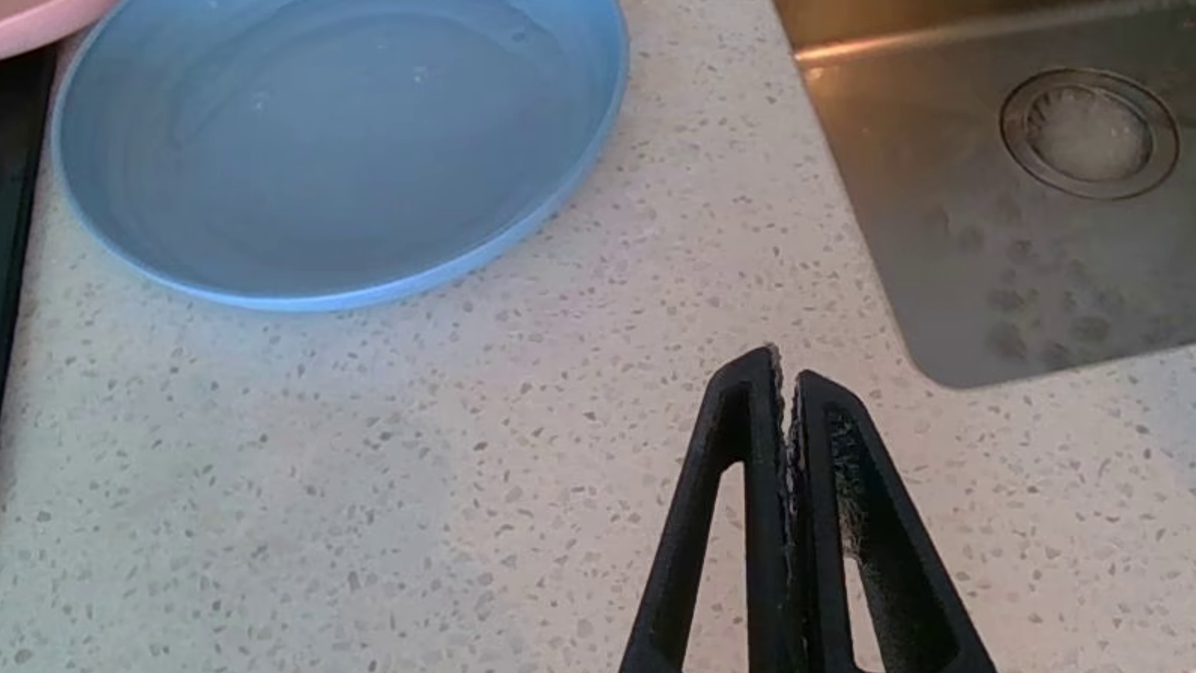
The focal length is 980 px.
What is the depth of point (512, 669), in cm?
27.8
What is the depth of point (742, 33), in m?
0.395
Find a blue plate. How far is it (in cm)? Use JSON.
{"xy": [340, 97], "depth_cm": 38.1}
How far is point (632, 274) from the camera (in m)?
0.338
